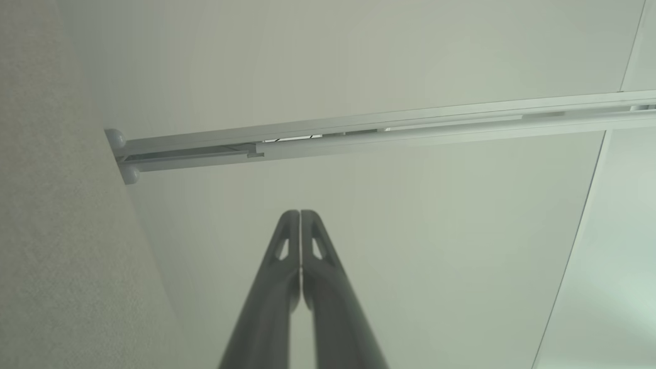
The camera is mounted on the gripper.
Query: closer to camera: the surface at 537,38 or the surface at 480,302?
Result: surface at 537,38
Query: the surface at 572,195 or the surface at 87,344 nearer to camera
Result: surface at 87,344
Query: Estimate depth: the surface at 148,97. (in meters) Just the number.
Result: 0.536
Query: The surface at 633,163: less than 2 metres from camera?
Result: Yes
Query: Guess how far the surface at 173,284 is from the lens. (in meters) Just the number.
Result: 0.703
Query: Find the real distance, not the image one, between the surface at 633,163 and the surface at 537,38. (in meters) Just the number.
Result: 0.407
